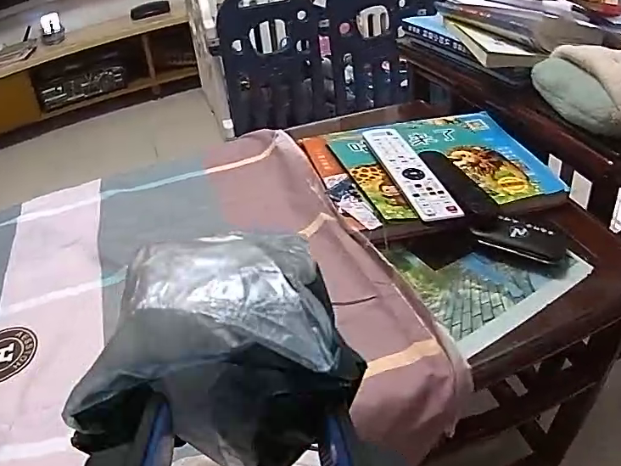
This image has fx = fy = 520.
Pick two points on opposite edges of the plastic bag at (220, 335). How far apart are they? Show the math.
Physical span ~ 5.7 cm
Edge pixels: (206, 455), (232, 235)
Span in pixels = sqrt((232 - 206)**2 + (455 - 235)**2) = 222 px
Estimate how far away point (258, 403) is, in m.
0.12
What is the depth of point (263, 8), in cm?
155.6
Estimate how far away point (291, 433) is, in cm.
11.9
